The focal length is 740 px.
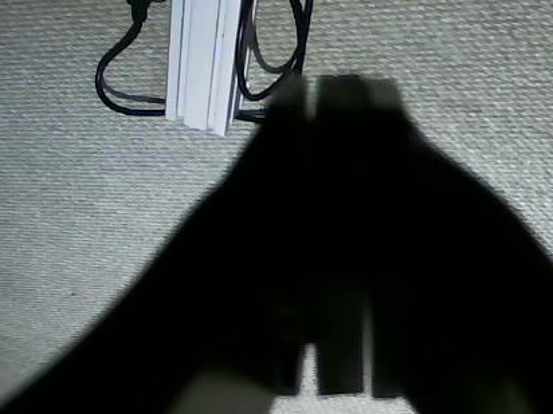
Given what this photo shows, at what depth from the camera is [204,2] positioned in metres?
0.630

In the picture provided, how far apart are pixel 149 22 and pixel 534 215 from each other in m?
0.434

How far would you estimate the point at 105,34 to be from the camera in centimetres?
76.9

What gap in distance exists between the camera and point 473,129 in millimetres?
689

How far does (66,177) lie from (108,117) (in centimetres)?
12.3

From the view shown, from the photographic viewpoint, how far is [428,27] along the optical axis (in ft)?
2.085

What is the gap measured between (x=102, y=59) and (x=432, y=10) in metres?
0.358

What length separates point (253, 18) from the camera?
0.664 m

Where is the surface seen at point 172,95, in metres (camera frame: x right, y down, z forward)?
(-0.097, -0.107, 0.711)

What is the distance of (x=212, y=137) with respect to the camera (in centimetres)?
81.7

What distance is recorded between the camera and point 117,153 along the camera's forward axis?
87.4cm

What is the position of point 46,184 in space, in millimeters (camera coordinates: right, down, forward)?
(-280, -30, 943)

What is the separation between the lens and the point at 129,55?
2.545ft

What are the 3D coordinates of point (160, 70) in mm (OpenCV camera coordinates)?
(-119, -144, 779)

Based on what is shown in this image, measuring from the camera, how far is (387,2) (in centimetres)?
63.2
